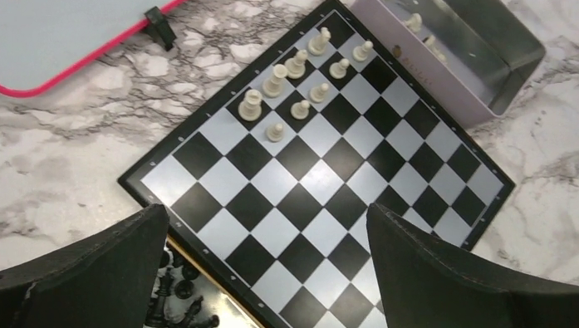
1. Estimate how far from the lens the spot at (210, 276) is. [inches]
11.0
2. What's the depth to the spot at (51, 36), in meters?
0.270
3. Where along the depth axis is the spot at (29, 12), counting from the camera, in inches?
10.0
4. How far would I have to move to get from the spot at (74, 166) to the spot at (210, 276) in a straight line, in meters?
0.149
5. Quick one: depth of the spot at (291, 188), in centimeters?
32.5
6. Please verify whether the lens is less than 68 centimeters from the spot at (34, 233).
Yes.
